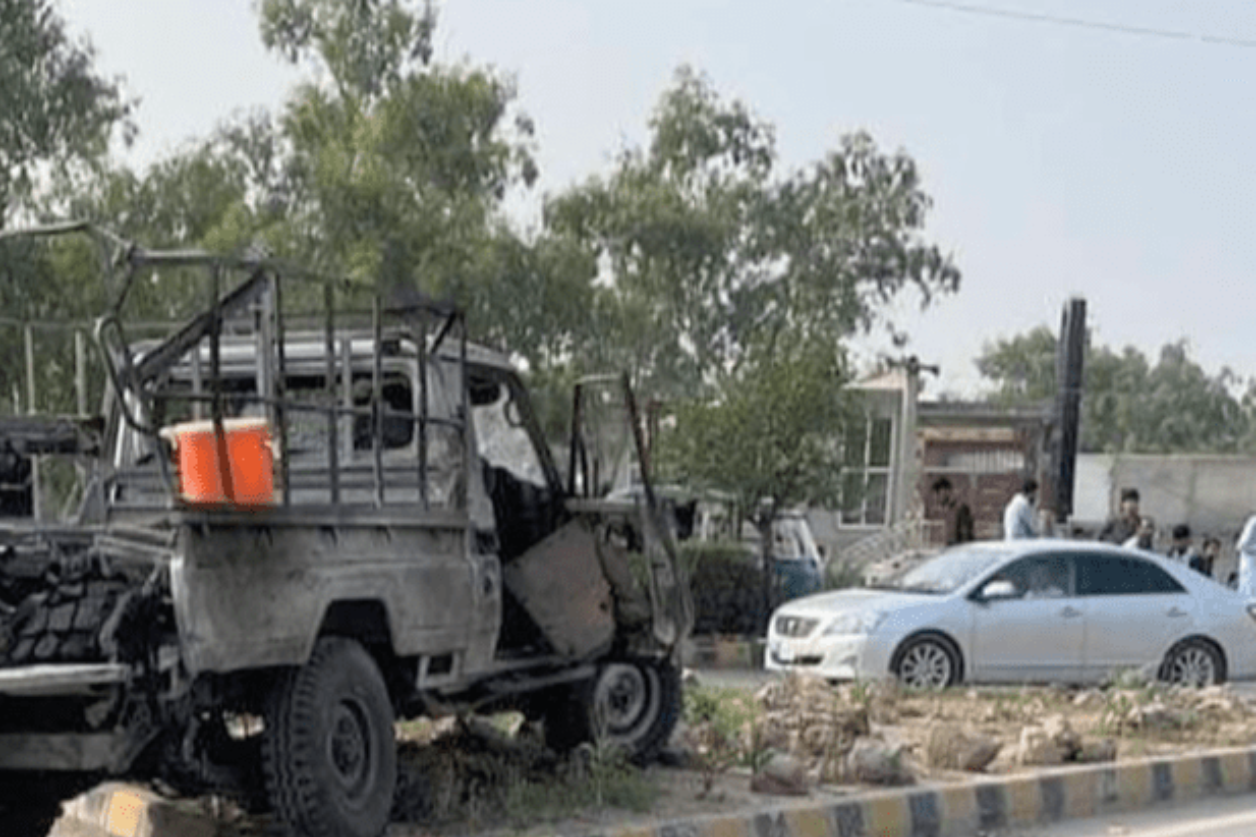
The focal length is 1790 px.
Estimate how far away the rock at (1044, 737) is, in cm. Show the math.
Opposite edges: (1017, 740), (1080, 740)
True size ≈ 32.4 cm
Size in the image = 1080 - 1017 = 63 px
Distance from the camera = focal length * true size / size in the image = 1790 * 32.4 / 63 = 920.6 cm
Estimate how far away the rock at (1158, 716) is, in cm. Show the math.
Opposite edges: (1127, 719), (1189, 719)
True size ≈ 36.6 cm
Size in the image = 1189 - 1127 = 62 px
Distance from the camera = focal length * true size / size in the image = 1790 * 36.6 / 62 = 1056.7 cm
